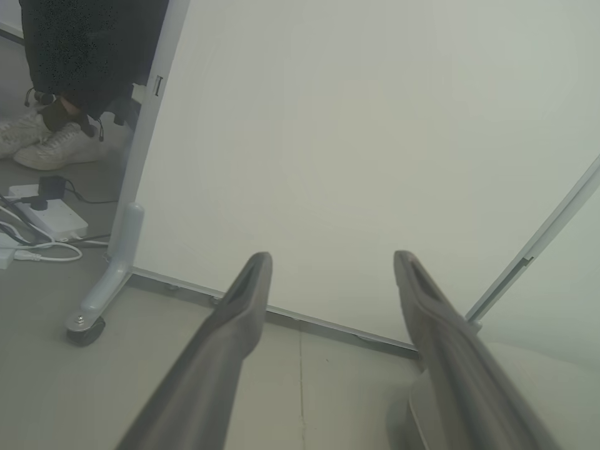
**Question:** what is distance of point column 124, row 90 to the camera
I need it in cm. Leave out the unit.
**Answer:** 110.6

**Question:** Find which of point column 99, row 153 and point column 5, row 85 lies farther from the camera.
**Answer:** point column 5, row 85

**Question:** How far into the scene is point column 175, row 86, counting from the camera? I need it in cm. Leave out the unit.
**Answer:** 58.8

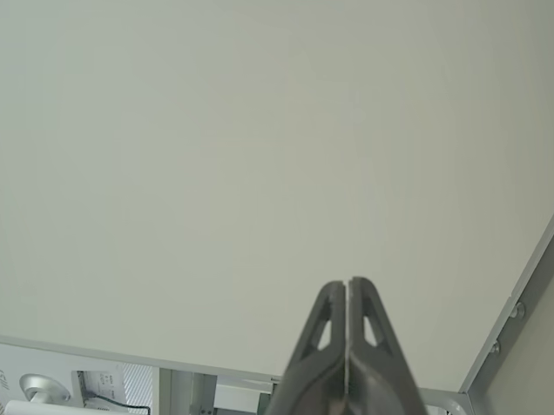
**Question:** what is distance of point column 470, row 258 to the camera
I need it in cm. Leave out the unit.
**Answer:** 73.9

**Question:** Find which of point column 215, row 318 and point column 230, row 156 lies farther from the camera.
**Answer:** point column 215, row 318

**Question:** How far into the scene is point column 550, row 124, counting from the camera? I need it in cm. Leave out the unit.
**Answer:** 63.0

